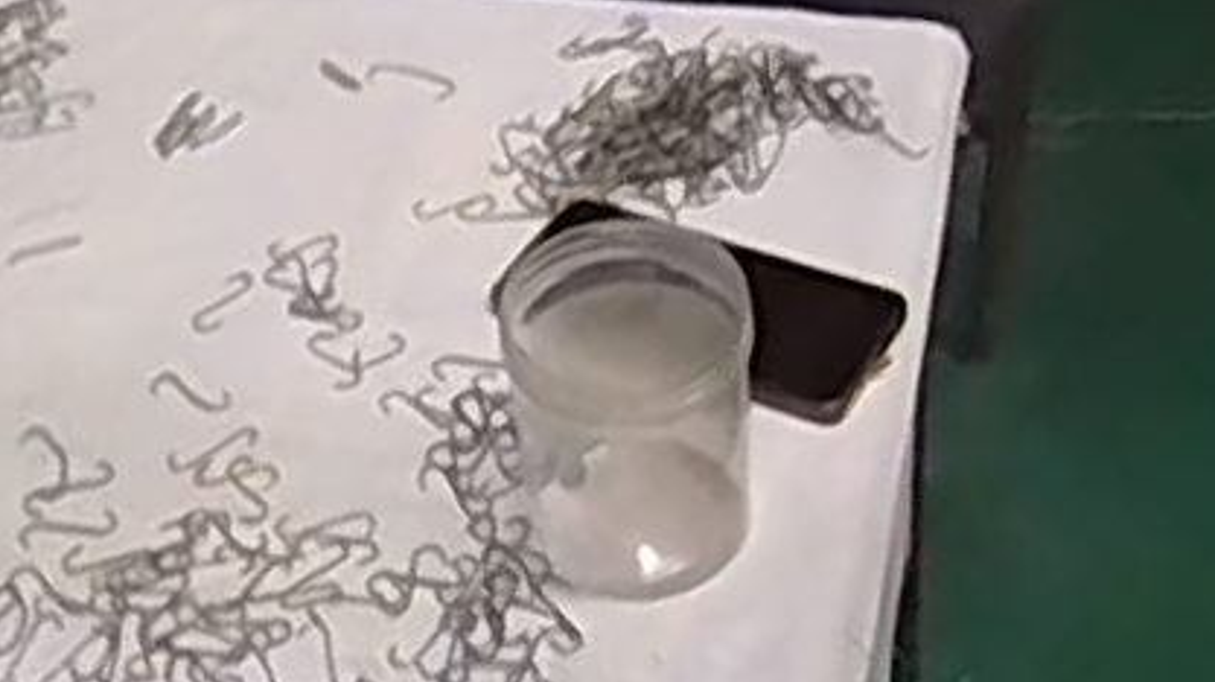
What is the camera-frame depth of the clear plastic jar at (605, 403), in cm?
69.7
